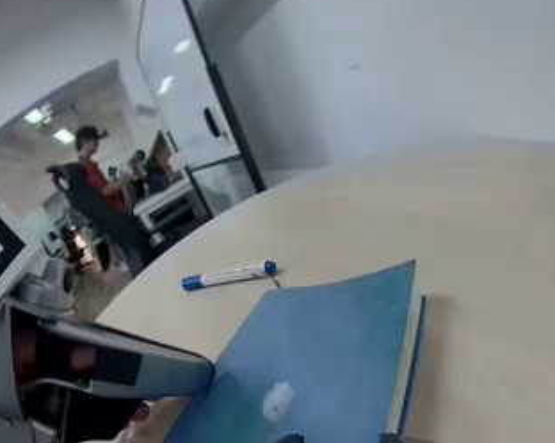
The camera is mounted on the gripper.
what is distance of the notebook at (317, 363) to the camera
I need it in cm. Just the number. 13.5
Judging by depth only, is the point at (265, 321) nearer to the viewer than the point at (461, 431)? (Y/N) N
The point at (171, 239): more than 60 cm from the lens or not? (Y/N) Y
I wonder if the point at (246, 89) is further away from the camera than the point at (532, 95). (Y/N) Y
For the point at (538, 410) and the point at (301, 232), whose distance to the camera is larger? point at (301, 232)
